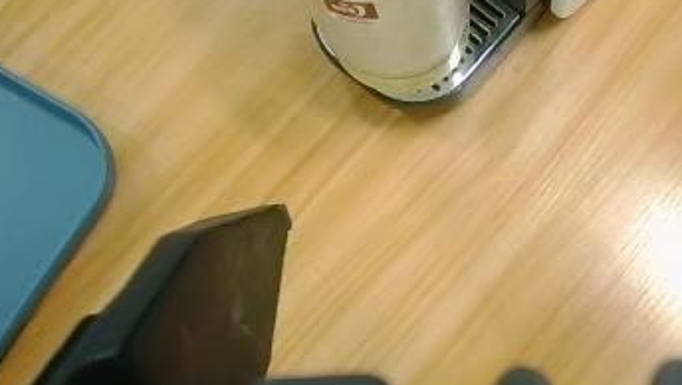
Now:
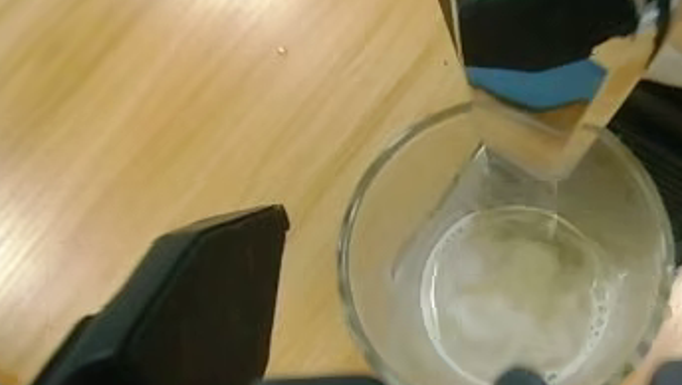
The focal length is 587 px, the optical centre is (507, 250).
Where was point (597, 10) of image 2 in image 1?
out of view
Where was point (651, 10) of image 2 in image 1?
out of view
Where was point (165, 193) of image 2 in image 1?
out of view
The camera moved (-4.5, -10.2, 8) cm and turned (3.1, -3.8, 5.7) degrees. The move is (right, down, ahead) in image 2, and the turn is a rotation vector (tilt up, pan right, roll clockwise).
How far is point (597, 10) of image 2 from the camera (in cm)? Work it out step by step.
Same point in image 1: out of view, so can't triangulate
Depth by eye ~ 6.5 cm
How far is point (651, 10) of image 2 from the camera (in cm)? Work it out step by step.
Same point in image 1: out of view, so can't triangulate
Depth by eye ~ 6.3 cm
